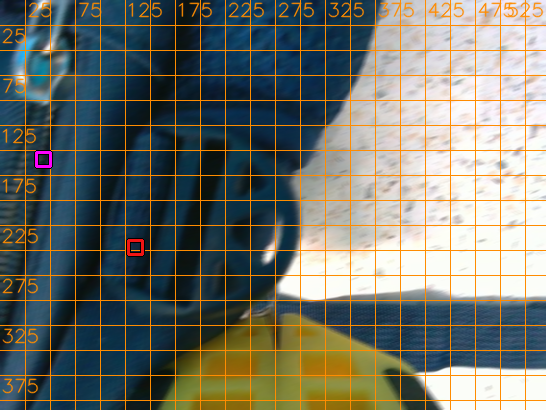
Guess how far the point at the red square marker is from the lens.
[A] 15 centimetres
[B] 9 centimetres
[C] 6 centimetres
[C]
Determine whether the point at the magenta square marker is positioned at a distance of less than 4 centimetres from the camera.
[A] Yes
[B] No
[B]
